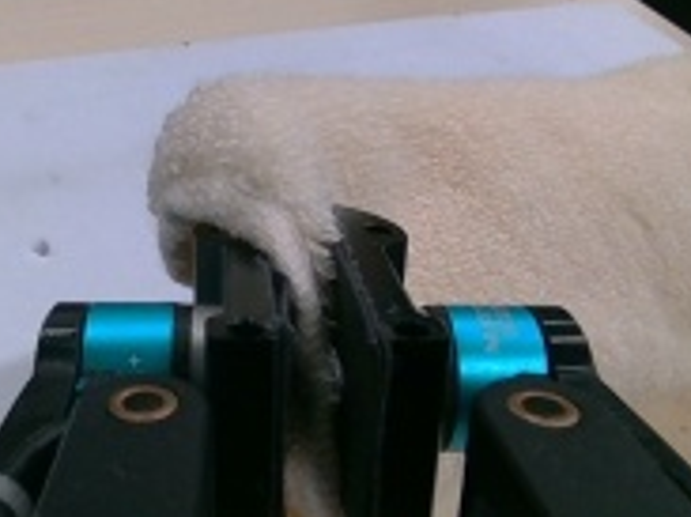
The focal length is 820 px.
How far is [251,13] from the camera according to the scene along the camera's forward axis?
43.0 cm

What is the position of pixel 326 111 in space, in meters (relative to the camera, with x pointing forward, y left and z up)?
(0.132, 0.003, 0.024)

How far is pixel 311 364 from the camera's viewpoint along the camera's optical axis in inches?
3.72

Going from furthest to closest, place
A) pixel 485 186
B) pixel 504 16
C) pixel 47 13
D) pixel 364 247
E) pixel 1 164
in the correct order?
pixel 504 16, pixel 47 13, pixel 1 164, pixel 485 186, pixel 364 247

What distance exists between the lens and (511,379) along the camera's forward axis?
0.255ft

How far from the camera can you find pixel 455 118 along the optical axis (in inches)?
6.30

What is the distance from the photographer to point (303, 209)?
0.330 ft

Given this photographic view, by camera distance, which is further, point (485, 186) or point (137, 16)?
point (137, 16)

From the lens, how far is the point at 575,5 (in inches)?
23.59

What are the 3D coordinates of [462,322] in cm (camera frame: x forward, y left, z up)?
(8.7, -1.1, -0.6)

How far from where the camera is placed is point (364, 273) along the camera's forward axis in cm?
9.2

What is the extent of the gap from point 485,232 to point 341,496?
0.072m

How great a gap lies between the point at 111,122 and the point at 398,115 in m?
0.184

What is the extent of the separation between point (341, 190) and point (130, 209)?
0.165m

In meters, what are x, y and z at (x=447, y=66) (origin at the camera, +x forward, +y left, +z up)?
(0.448, -0.052, 0.103)

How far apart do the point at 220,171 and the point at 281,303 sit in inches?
0.80

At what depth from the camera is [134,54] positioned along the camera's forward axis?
0.338 meters

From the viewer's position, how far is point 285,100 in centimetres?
12.4

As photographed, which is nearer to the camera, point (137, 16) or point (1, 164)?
point (1, 164)

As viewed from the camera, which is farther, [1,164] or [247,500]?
[1,164]

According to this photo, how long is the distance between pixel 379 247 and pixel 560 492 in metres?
0.040

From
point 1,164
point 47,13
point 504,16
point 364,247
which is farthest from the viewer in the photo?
point 504,16
